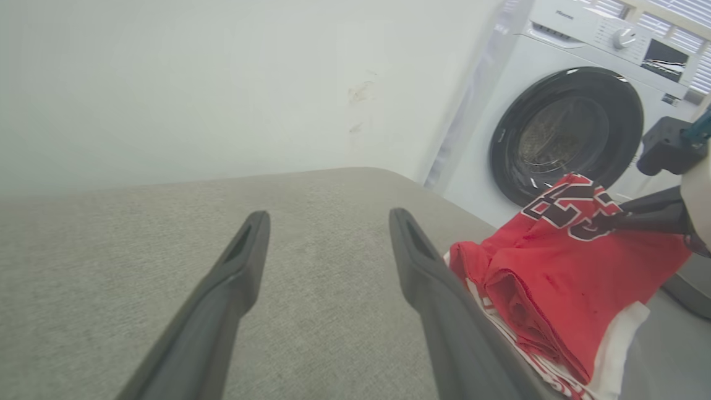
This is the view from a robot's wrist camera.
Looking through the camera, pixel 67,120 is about 15.5 in away.
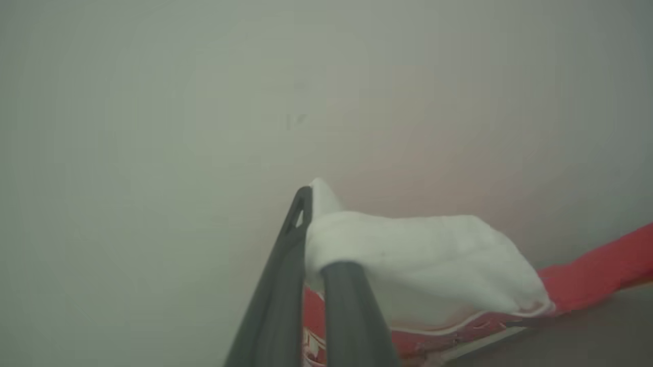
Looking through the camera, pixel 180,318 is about 13.4 in away.
